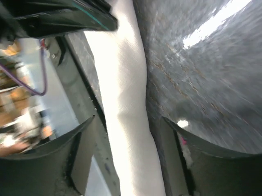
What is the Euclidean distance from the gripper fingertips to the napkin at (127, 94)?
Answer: approximately 0.027 metres
